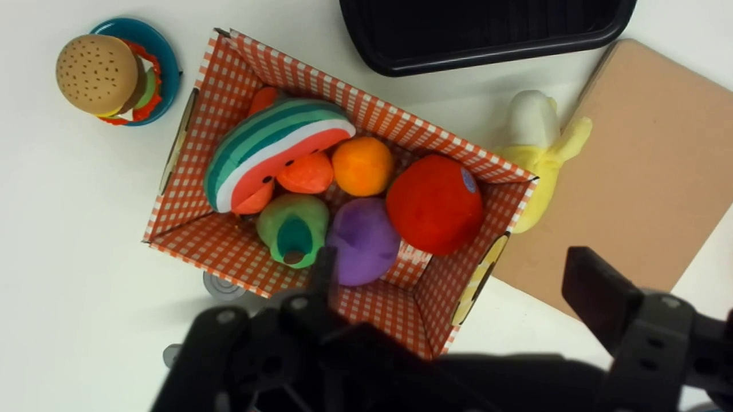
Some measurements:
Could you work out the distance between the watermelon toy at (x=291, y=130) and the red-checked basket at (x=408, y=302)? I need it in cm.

20.4

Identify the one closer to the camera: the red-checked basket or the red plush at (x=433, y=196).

red plush

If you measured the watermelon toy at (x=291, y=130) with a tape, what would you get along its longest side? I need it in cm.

11.9

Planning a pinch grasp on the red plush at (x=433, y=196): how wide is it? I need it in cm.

7.4

